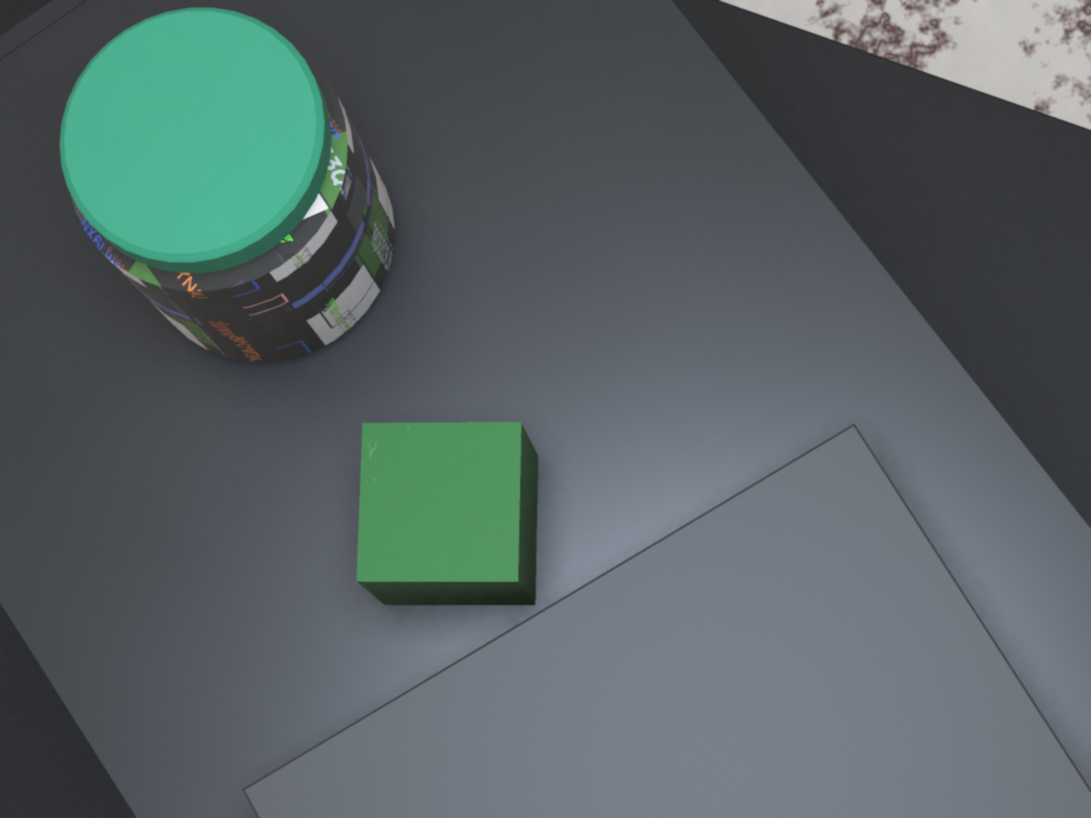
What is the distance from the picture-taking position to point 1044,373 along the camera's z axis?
3.395 feet

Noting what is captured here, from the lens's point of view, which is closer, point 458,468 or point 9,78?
point 458,468

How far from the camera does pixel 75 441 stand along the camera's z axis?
0.755 m

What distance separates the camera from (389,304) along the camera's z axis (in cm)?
75.5

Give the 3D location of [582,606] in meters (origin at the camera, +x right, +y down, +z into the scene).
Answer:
(0.011, 0.061, 0.682)

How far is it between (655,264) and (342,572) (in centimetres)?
14.7

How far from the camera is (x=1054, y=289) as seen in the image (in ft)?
3.424

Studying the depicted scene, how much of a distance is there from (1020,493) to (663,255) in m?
0.142

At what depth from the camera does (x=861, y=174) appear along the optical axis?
3.499 feet

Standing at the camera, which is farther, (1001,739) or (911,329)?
(911,329)

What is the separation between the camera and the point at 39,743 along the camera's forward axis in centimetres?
104.3

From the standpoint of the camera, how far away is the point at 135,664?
735 millimetres

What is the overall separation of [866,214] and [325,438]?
40.2cm

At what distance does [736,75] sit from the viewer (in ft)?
3.558

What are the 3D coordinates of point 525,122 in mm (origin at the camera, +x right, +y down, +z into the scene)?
(-7, -99, 765)

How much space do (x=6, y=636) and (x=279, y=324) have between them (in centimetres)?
40.9

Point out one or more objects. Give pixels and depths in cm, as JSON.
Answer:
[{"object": "jar", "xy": [227, 184], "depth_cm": 65.2}]

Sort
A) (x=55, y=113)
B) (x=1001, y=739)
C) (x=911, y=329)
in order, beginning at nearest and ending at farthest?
(x=1001, y=739)
(x=911, y=329)
(x=55, y=113)
